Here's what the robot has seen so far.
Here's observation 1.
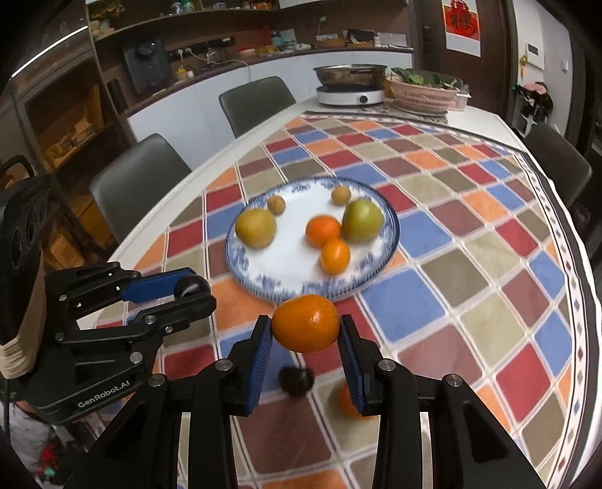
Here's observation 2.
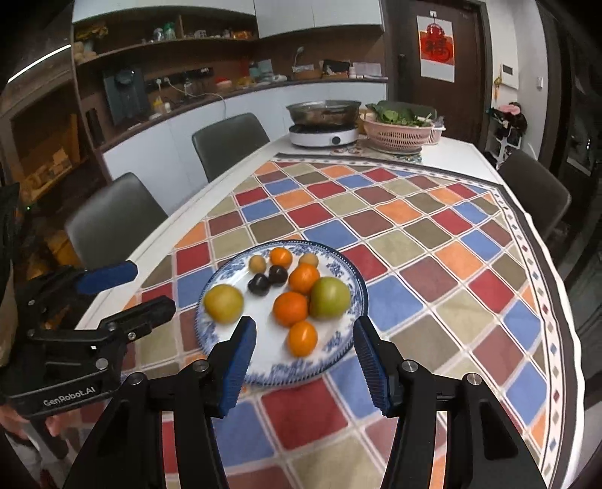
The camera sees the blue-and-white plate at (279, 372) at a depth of 9 inches.
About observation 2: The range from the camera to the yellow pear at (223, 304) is 10 inches.
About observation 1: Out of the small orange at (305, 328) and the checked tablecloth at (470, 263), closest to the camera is the small orange.
